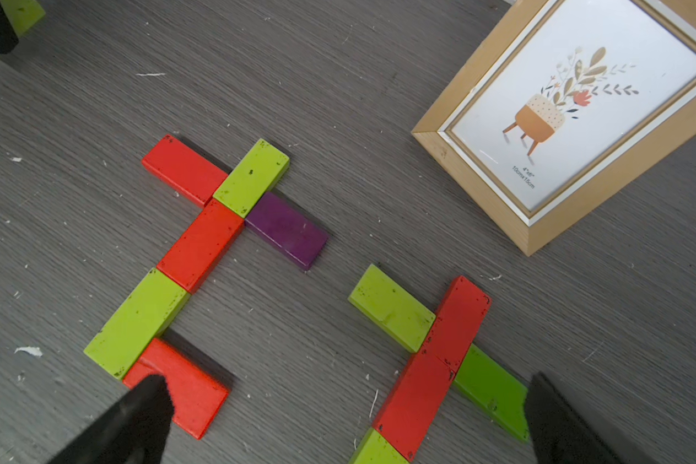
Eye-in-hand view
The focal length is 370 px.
What distance lies between the red stem block @ (416, 395) and the tips of the gripper? (Unit: centimeters) Number only. Answer: 17.7
Where's the purple block @ (277, 221) relative to the claw, left or right? Answer: left
Measure the sideways offset of the lime foot block @ (145, 316) from the jaws. (Unit: centimeters) Number only. Positive means right. Answer: -13.8
Distance the end effector must still advance to draw level with the lime foot block @ (145, 316)? (Unit: centimeters) Number only. Answer: 11.5
